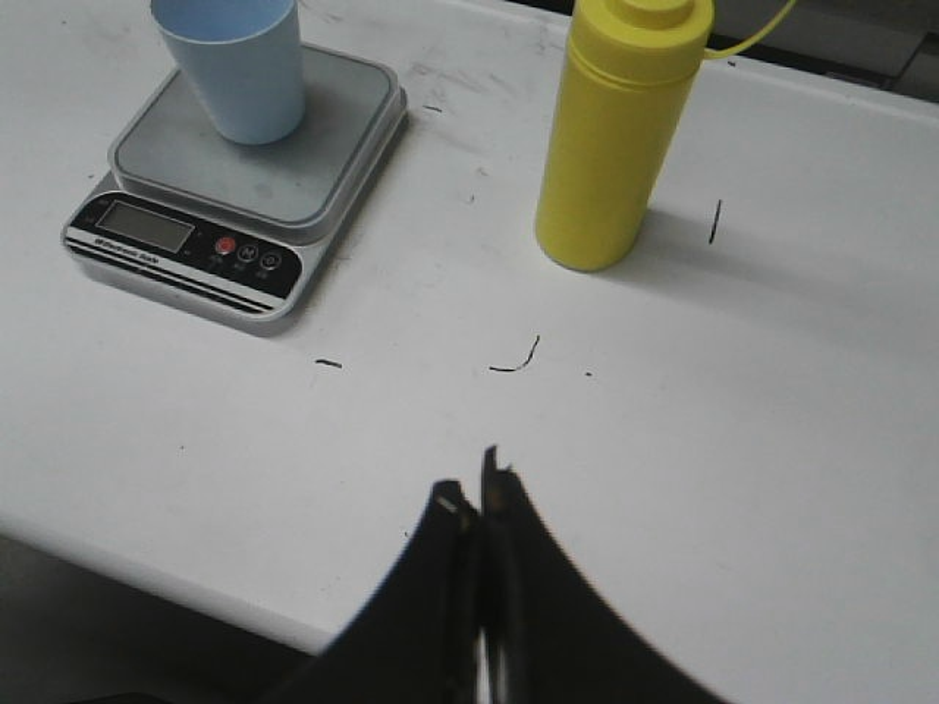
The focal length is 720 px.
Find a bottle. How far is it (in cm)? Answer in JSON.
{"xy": [634, 57], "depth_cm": 31.2}
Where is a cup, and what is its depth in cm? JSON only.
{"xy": [232, 47], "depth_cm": 36.5}
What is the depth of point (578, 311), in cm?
43.6
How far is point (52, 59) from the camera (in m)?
0.530
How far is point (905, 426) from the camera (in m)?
0.405
